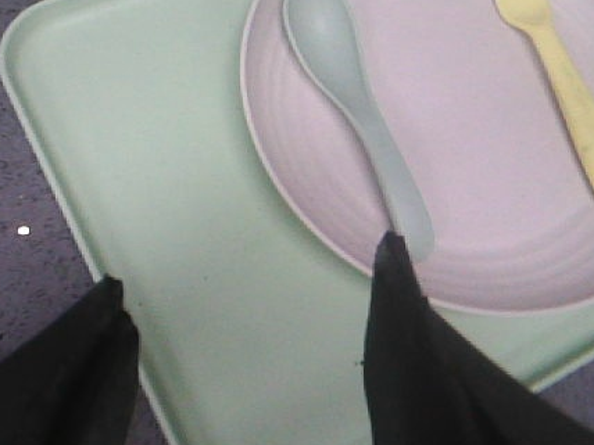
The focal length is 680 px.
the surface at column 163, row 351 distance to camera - 29.0 centimeters.
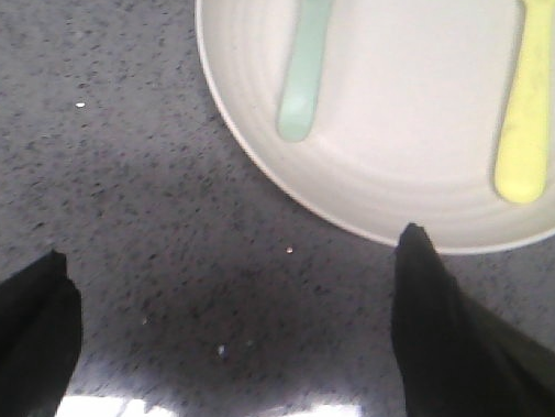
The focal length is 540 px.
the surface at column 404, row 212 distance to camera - 26.3 centimeters.
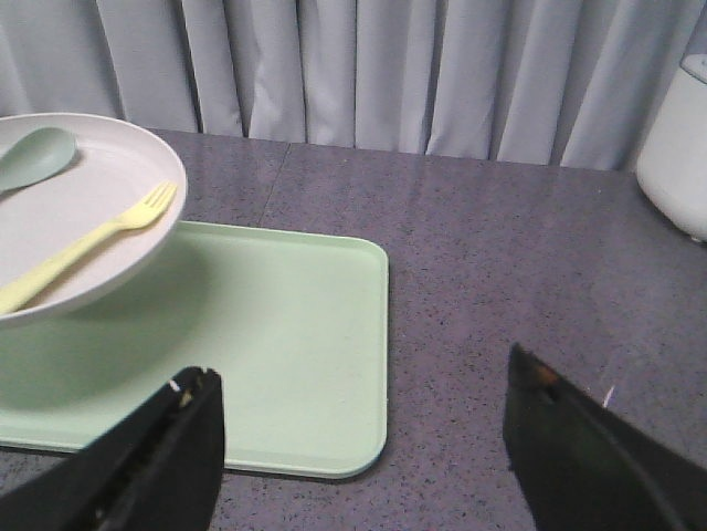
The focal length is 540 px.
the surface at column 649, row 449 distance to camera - 7.7 centimeters.
